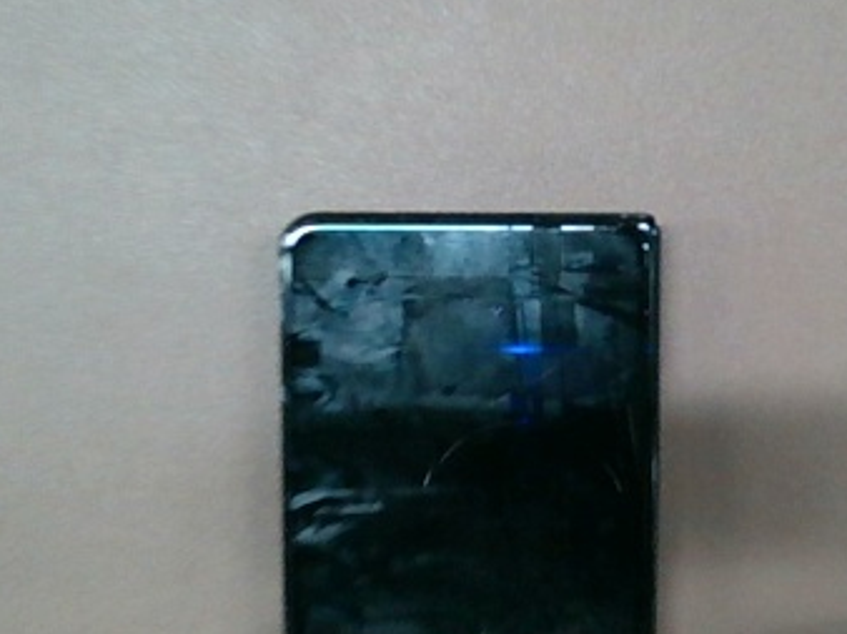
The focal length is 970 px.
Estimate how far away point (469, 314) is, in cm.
17.9
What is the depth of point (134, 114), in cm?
18.6
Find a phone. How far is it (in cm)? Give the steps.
Position in the image: (469, 570)
Edge pixels: (284, 578), (655, 578)
Size in the image = 655 − 284 = 371 px
Actual size ≈ 7.0 cm
Depth = focal length × actual size ÷ size in the image = 970 × 7.0 ÷ 371 = 18.3 cm
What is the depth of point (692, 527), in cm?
19.4
